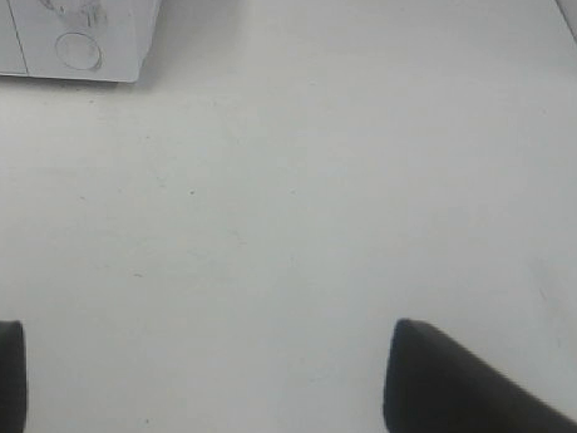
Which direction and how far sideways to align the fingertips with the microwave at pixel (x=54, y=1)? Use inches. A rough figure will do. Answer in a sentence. The sideways correction needed to align the end effector with the microwave at pixel (x=54, y=1) is 4in to the left.
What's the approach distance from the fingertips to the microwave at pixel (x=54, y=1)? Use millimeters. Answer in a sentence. For the fingertips to be even with the microwave at pixel (x=54, y=1), the arm must advance 369mm.
